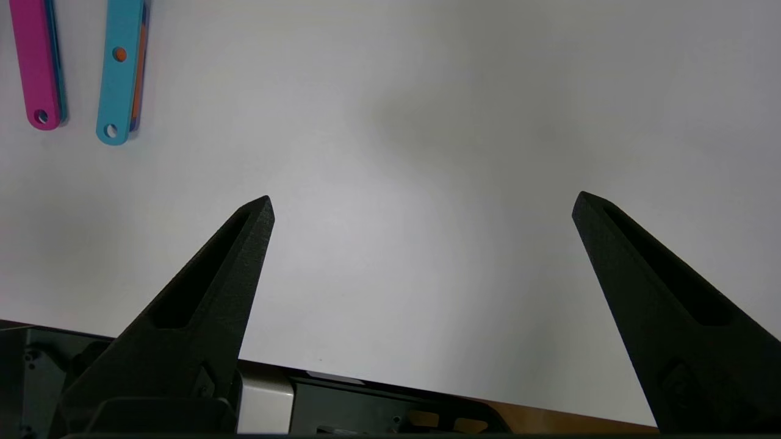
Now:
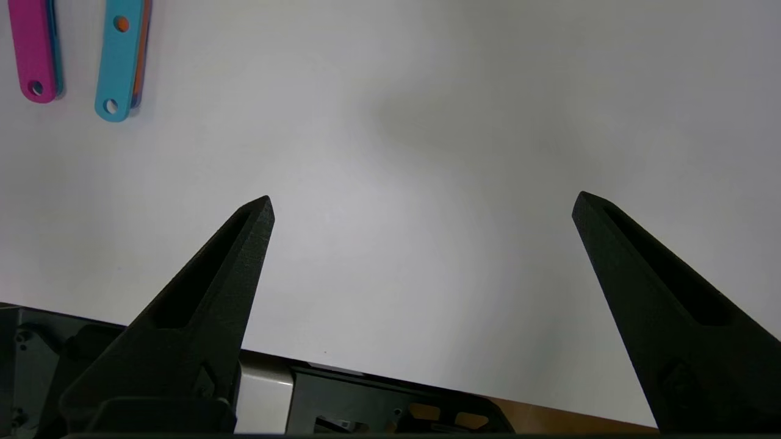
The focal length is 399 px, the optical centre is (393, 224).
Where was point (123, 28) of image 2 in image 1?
[121, 58]
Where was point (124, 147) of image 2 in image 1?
[124, 168]
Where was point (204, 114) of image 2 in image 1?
[199, 134]
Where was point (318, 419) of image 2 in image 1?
[319, 430]
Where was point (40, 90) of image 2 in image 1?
[45, 118]
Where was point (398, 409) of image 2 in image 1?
[397, 416]
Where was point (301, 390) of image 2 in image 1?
[302, 400]
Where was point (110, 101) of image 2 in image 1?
[110, 126]
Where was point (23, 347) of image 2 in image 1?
[31, 366]
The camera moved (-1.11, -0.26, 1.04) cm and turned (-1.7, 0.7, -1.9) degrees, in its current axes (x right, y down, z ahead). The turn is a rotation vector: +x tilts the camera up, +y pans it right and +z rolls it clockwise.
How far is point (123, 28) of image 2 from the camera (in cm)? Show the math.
Match in image 1: (121, 58)
Lens distortion: small
With the camera's turn undone = (121, 58) rotated by (1.7, -0.7, 1.9) degrees = (116, 33)
Shift in x = 116 − 123 = -7 px, too small to triangulate
Estimated depth ≈ 24.0 cm
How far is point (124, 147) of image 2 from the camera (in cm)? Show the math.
Match in image 1: (124, 168)
Lens distortion: small
With the camera's turn undone = (124, 168) rotated by (1.7, -0.7, 1.9) degrees = (118, 146)
Shift in x = 118 − 124 = -6 px, too small to triangulate
Estimated depth ≈ 26.5 cm
